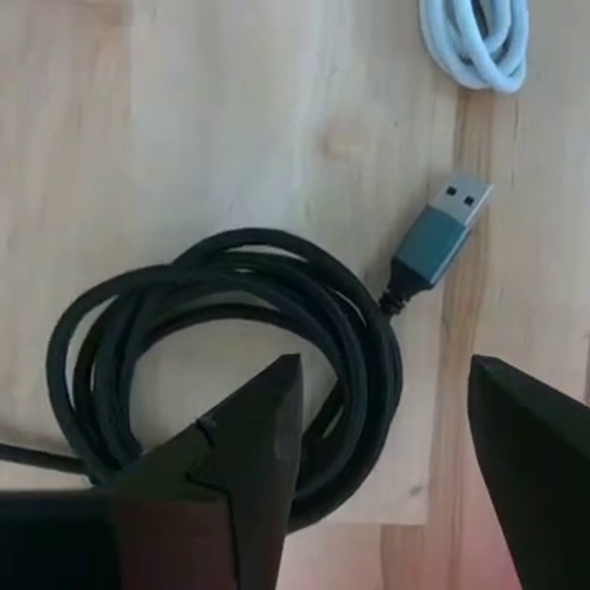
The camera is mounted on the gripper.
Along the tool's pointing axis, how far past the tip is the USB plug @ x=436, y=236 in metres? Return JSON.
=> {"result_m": 0.041}
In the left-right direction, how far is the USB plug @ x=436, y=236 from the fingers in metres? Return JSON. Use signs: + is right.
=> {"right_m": 0.013}
